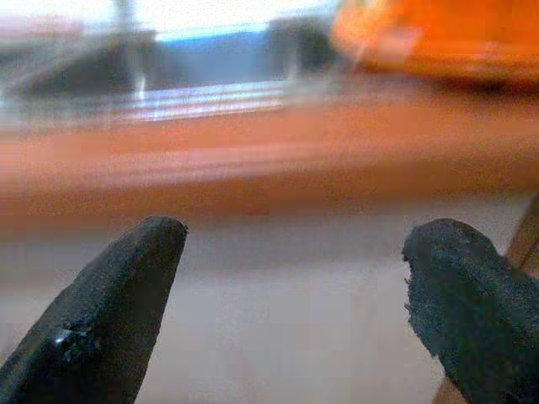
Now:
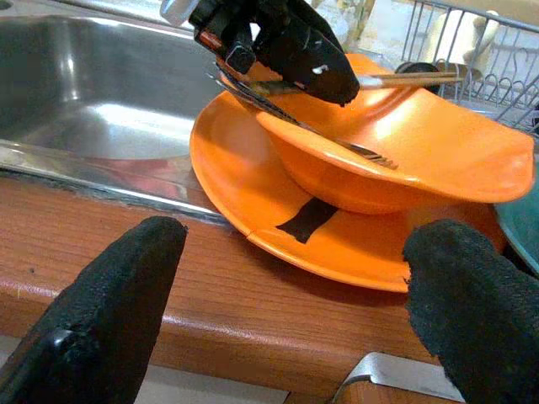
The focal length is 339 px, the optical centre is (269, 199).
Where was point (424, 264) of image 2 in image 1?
on the gripper
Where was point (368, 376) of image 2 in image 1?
out of view
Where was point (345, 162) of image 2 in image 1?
out of view
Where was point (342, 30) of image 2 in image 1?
out of view
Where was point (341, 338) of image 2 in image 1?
out of view
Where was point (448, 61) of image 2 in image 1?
out of view
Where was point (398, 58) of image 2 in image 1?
out of view
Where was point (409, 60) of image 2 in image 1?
out of view
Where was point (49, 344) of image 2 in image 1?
on the gripper
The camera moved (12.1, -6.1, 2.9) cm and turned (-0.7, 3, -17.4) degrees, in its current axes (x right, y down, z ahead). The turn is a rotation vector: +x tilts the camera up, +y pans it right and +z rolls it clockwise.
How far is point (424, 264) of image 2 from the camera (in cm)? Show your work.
Same point in image 1: it moves with the camera, so can't triangulate
Estimated depth ≈ 8.8 cm
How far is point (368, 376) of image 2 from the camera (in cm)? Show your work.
Same point in image 1: out of view, so can't triangulate
Estimated depth ≈ 13.1 cm
